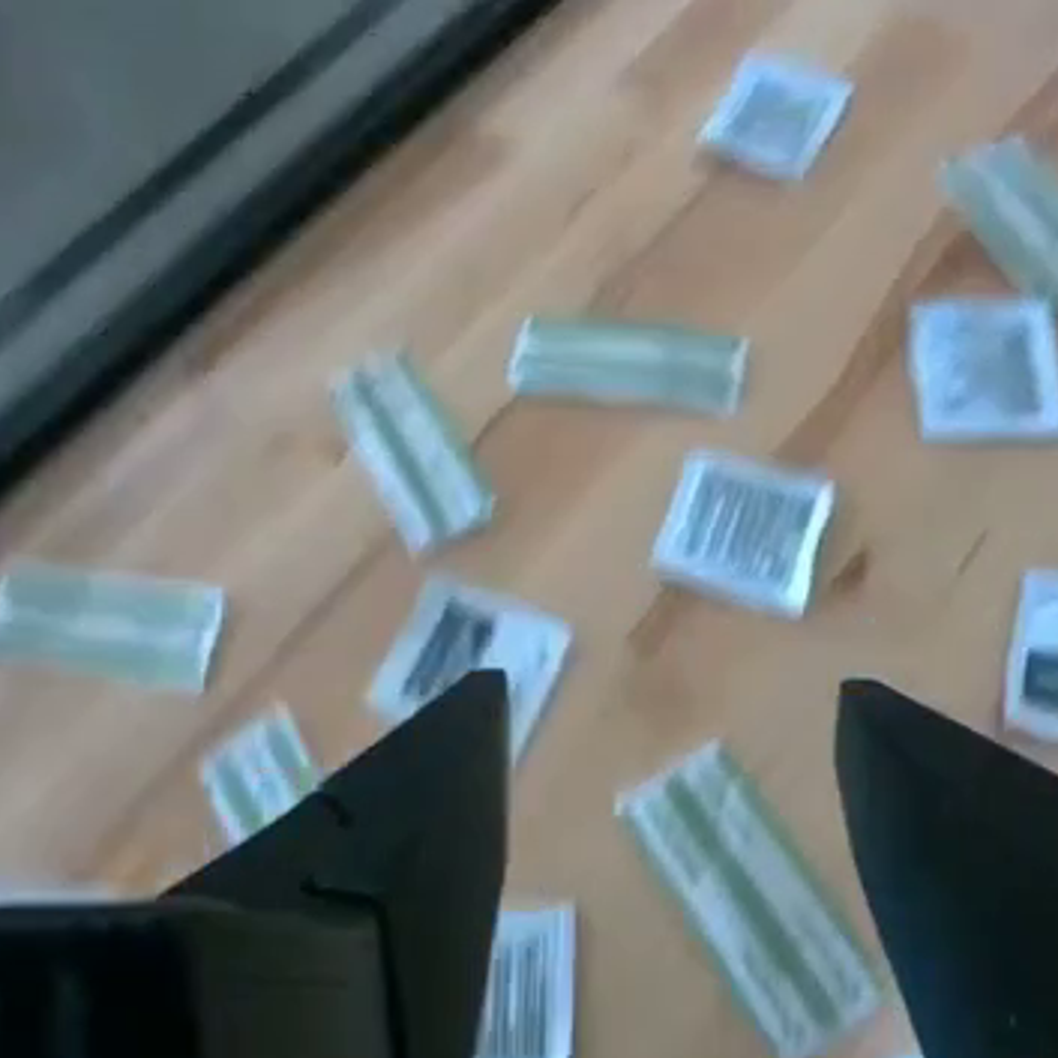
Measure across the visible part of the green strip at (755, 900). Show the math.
Physical size ≈ 3.9 cm
Endpoints: (699, 937), (807, 867)
Size in the image = √((807 − 699)² + (937 − 867)²) = 129 px
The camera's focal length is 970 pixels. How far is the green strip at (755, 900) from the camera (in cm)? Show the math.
Distance from the camera = focal length × physical size ÷ size in the image = 970 × 3.9 ÷ 129 = 29.3 cm
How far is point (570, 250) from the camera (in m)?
0.403
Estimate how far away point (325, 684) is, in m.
0.333
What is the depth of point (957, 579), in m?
0.326
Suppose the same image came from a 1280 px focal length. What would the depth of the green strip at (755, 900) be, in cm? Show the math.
Distance from the camera = focal length × physical size ÷ size in the image = 1280 × 3.9 ÷ 129 = 38.7 cm
